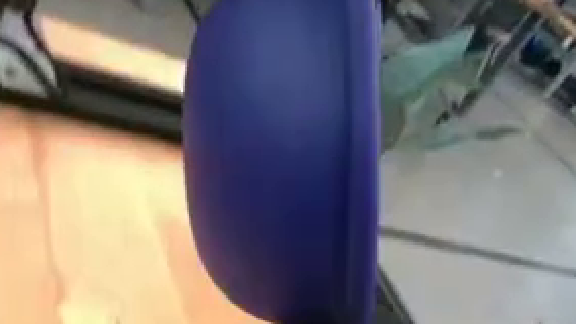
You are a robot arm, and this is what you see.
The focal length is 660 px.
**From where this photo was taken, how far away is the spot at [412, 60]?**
Around 0.52 m

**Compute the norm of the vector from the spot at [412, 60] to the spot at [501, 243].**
Around 2.92 m

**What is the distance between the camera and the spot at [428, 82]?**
Around 0.51 m

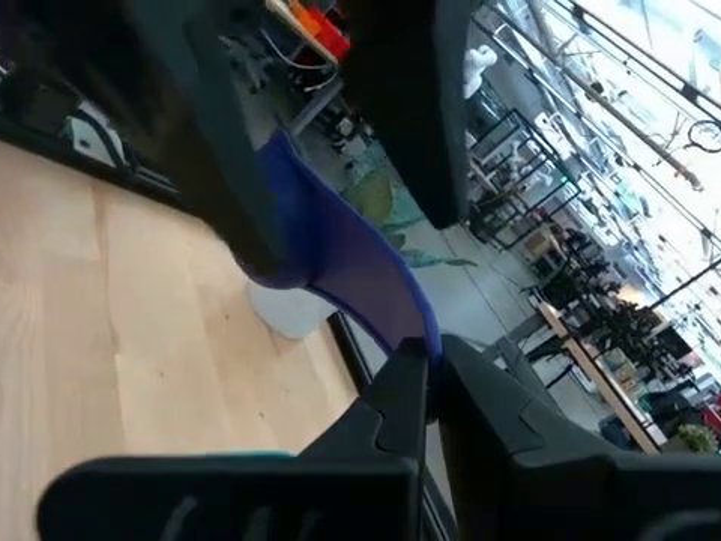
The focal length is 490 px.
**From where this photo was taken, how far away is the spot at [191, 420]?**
Around 0.38 m

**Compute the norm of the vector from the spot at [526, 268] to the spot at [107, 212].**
Around 4.85 m

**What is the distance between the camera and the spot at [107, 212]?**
Around 0.46 m

